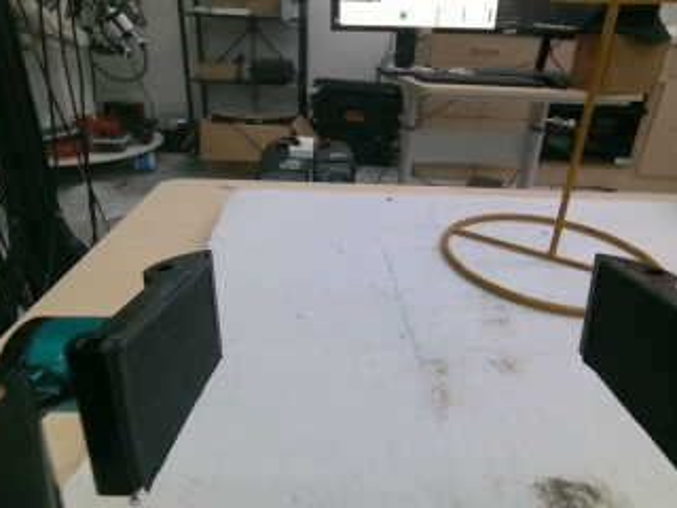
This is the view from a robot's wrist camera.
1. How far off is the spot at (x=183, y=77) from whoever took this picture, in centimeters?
313
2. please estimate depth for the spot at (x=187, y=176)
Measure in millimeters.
2671
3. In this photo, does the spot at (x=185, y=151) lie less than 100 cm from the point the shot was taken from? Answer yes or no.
No.
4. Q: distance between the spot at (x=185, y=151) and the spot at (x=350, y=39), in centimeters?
135
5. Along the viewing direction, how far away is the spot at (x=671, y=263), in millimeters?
348
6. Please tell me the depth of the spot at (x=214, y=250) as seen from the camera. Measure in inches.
14
